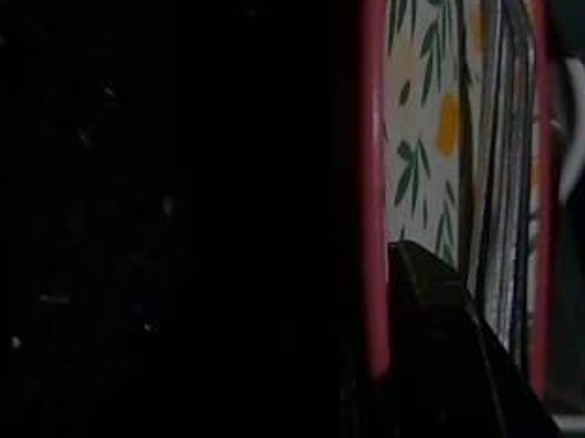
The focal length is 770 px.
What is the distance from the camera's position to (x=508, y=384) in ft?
0.26

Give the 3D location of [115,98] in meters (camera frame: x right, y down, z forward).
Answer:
(-0.023, -0.016, 0.098)

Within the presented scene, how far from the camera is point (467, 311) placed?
83 millimetres

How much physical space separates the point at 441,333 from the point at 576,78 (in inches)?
15.72

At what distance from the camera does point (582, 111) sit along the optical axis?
445 millimetres

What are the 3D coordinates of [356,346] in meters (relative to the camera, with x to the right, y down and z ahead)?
(0.007, 0.013, 0.080)

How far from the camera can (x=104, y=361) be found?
8.3 cm

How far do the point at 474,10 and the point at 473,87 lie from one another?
16mm

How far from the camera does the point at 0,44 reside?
0.319 ft

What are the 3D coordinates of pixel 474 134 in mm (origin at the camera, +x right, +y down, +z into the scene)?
(38, -18, 158)

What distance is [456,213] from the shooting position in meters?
0.15

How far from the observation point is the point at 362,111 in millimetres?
78

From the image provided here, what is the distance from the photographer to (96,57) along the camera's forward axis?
0.331ft

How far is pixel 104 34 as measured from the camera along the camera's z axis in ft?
0.34
